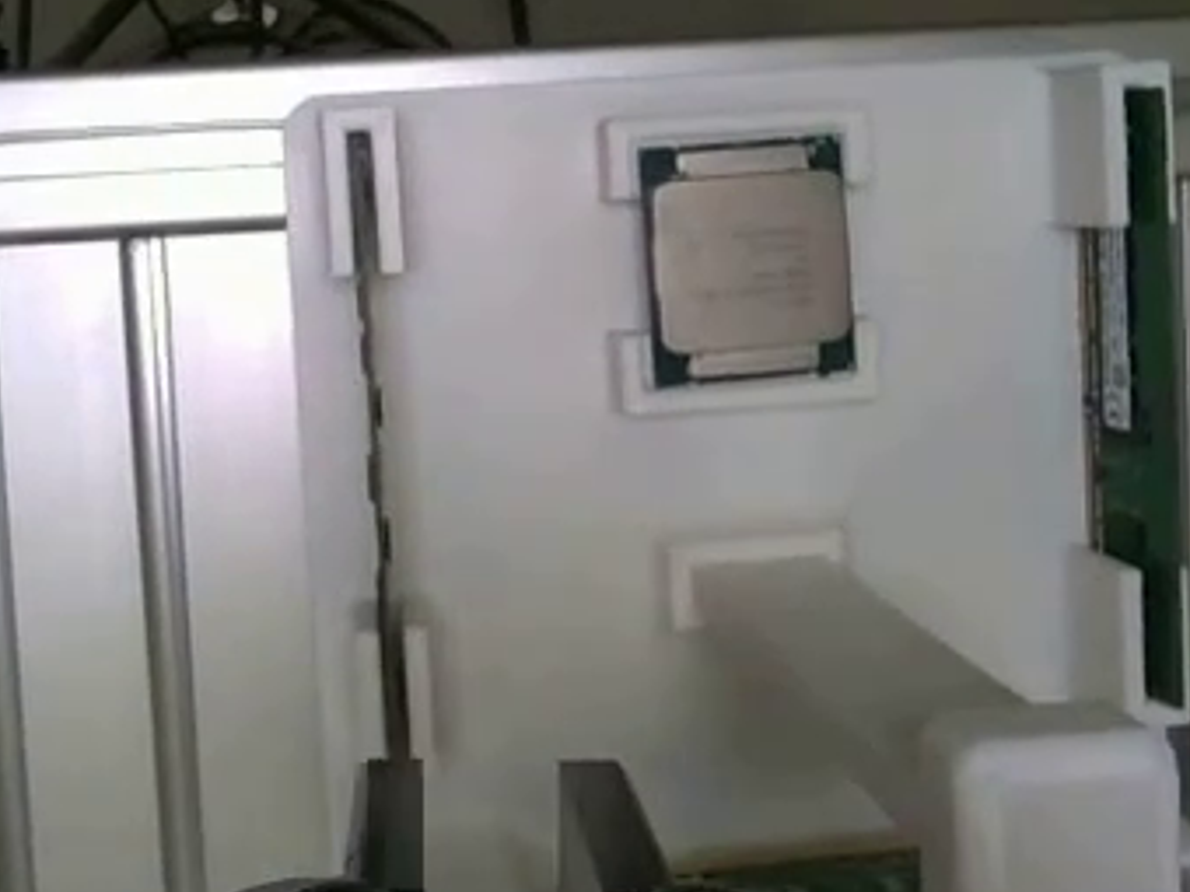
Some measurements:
Seen from the camera, the processor chip lies at a depth of 11.7 inches.
